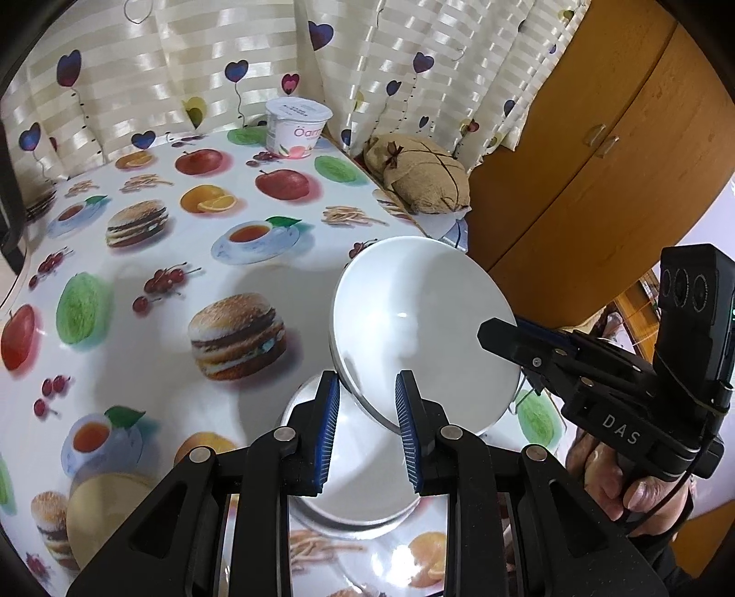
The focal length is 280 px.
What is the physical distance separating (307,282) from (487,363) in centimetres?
20.8

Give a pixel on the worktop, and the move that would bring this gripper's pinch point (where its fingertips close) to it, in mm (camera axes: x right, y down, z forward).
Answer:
[151, 257], offset (-240, -91, 117)

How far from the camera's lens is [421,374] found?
0.559 ft

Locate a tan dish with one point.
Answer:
(98, 515)

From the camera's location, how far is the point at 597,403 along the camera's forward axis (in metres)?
0.08

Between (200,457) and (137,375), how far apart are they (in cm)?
20.2

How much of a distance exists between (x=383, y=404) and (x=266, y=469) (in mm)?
89

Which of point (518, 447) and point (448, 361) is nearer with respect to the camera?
point (448, 361)

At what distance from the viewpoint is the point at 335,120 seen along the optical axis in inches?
18.29

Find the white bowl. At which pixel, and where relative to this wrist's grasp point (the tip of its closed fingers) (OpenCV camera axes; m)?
(424, 335), offset (0.038, -0.017, 0.046)

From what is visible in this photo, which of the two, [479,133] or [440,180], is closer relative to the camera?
[440,180]

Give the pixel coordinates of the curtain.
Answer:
(184,55)

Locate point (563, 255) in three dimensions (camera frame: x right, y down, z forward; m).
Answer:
(0.689, -0.185, 0.792)

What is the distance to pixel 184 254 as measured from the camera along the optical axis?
266 mm

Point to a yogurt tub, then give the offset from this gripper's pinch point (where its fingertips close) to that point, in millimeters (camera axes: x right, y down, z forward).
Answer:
(298,126), offset (-103, -318, 234)

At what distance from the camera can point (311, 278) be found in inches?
12.09

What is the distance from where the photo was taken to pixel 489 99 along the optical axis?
628 mm

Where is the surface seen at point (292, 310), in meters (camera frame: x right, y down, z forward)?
(-0.074, 0.002, 0.280)

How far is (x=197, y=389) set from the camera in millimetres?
206

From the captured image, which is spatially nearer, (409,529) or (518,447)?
(409,529)

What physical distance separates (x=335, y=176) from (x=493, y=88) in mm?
651

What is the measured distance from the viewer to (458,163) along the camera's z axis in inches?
28.42
